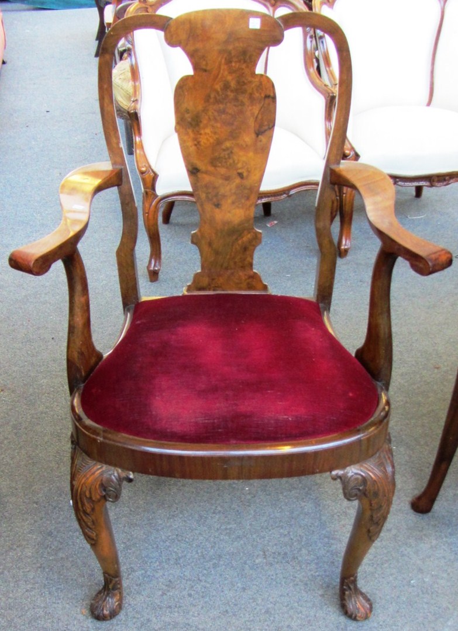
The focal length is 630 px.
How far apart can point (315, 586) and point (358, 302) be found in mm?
1076

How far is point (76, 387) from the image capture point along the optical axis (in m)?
1.13

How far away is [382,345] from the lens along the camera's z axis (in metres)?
1.13

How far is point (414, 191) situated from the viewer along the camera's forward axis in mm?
2924

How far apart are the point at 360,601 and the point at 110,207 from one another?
6.84 ft

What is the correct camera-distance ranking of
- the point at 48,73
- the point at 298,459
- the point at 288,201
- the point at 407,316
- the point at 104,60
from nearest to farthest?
the point at 298,459, the point at 104,60, the point at 407,316, the point at 288,201, the point at 48,73

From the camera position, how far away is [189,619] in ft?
3.93

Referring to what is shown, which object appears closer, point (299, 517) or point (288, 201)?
point (299, 517)

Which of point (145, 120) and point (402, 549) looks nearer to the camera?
point (402, 549)

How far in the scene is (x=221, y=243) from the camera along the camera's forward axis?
134 cm

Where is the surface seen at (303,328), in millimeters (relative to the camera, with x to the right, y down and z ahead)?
(139, 24, 1188)

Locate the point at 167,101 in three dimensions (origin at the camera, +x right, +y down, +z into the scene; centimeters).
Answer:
(-21, -74, 220)

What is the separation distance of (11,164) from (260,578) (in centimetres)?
265

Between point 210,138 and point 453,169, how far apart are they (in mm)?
1343

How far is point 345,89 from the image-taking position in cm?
123

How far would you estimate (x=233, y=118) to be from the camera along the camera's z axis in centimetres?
125

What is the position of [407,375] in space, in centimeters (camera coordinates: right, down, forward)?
(50, 17, 179)

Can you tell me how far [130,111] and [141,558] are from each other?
1397 millimetres

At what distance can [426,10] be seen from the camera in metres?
2.52

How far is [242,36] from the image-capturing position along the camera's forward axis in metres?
1.19

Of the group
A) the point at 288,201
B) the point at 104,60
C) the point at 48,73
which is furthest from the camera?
the point at 48,73

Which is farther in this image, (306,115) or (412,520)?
(306,115)

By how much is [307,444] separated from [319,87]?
1553 mm
